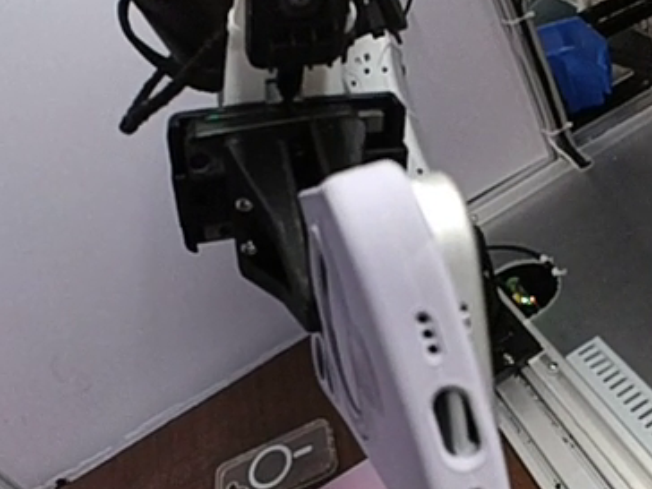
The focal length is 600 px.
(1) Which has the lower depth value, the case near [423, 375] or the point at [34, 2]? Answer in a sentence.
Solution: Looking at the case near [423, 375] and the point at [34, 2], the camera sits closer to the case near [423, 375].
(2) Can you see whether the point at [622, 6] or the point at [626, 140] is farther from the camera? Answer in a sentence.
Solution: Measured from the camera, the farther of the point at [622, 6] and the point at [626, 140] is the point at [622, 6].
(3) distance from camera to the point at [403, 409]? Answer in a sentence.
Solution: Measured from the camera, the point at [403, 409] is 7.9 centimetres away.
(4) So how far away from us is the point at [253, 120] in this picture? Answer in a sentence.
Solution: From the viewpoint of this photo, the point at [253, 120] is 23.3 centimetres away.
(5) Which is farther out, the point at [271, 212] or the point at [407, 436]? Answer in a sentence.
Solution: Seen from the camera, of the point at [271, 212] and the point at [407, 436] the further one is the point at [271, 212].
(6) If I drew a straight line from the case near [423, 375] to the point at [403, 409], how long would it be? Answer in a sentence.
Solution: From the case near [423, 375] to the point at [403, 409] it is 0.6 centimetres.
